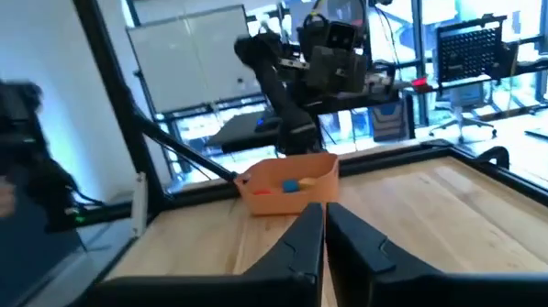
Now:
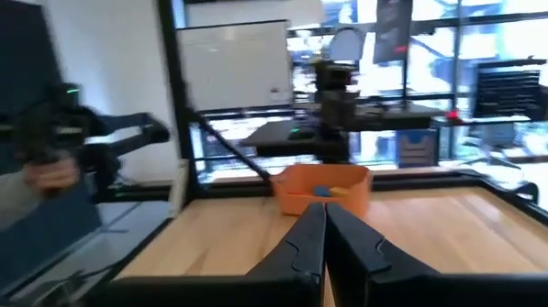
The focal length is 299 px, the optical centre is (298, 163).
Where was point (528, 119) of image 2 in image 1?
[490, 78]
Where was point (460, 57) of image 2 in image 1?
[423, 22]
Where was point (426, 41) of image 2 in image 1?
[388, 10]
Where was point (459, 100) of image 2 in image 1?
[427, 65]
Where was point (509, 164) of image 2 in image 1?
[480, 123]
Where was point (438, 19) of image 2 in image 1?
out of view
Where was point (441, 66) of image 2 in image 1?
[406, 33]
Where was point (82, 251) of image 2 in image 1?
[64, 275]
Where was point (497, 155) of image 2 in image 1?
[468, 115]
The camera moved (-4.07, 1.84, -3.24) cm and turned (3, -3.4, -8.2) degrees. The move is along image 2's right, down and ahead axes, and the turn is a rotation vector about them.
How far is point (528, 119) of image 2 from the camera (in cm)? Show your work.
In image 1: (490, 78)
Lens distortion: small
Without the rotation = (490, 78) rotated by (-3, 3.4, 8.2) degrees = (523, 122)
Disparity in x = 523 − 528 = -5 px, too small to triangulate
Estimated depth ≈ 217.8 cm
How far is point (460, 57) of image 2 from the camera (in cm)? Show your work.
In image 1: (423, 22)
Lens distortion: small
Without the rotation = (423, 22) rotated by (-3, 3.4, 8.2) degrees = (459, 57)
Disparity in x = 459 − 460 = -1 px, too small to triangulate
Estimated depth ≈ 331.9 cm
